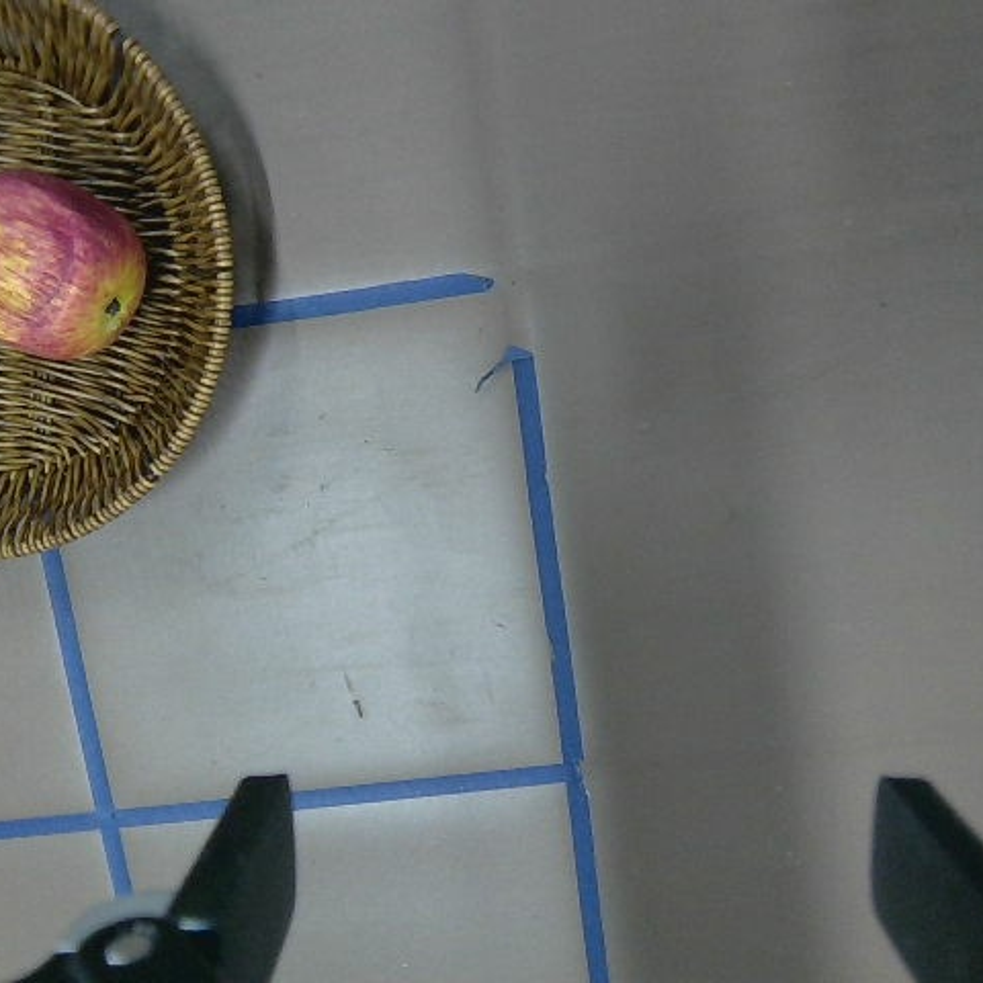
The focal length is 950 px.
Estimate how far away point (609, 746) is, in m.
0.46
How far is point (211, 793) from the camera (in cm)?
47.3
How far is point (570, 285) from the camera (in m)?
0.42
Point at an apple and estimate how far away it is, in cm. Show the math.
Position in the image: (44, 267)
Endpoints: (4, 342), (81, 188)
Size in the image = √((81 − 4)² + (342 − 188)²) = 172 px
Actual size ≈ 6.9 cm
Distance from the camera = focal length × actual size / size in the image = 950 × 6.9 / 172 = 38.1 cm
